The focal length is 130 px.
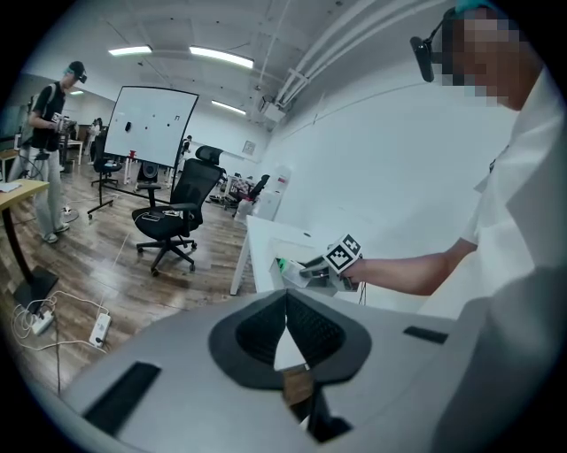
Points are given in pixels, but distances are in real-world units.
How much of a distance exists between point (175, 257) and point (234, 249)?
2.517ft

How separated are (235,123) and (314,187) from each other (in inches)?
214.00

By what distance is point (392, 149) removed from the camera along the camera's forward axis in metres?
0.632

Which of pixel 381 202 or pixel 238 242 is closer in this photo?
pixel 381 202

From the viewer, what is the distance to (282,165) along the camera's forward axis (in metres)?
1.980

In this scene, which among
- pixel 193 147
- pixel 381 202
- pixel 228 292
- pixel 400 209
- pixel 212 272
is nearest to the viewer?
pixel 400 209

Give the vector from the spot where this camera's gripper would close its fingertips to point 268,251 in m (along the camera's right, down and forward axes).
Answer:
(-0.070, 0.058, 0.437)

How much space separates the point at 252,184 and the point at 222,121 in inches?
143.12

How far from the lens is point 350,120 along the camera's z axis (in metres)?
1.026

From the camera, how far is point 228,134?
4619 mm

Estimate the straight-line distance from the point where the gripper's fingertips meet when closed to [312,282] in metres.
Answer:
0.350

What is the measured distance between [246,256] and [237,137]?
5675 millimetres

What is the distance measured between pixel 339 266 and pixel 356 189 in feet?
2.426

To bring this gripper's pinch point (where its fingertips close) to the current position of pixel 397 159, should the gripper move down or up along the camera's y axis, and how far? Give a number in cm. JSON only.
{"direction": "up", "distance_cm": 44.2}

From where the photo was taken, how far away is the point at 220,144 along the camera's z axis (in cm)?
469.9

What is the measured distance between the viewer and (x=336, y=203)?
1.017 meters

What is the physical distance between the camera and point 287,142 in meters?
2.680

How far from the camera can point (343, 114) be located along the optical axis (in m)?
1.139

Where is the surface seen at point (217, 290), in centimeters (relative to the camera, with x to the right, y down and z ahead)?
(-60.8, 60.4, 108.1)

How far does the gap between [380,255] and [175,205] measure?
4.370ft

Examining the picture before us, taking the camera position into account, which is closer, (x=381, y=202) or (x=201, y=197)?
(x=381, y=202)

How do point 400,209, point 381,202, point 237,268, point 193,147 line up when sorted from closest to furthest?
point 400,209 → point 381,202 → point 237,268 → point 193,147

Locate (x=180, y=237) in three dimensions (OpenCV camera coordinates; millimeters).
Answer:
(-1021, 124, 1124)

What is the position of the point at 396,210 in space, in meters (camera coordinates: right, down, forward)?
(0.594, -0.079, 0.581)

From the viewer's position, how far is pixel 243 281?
1320mm

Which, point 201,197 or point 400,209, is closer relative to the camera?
point 400,209

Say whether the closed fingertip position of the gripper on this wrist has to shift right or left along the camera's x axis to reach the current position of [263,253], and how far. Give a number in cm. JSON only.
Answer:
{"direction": "left", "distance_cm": 9.9}
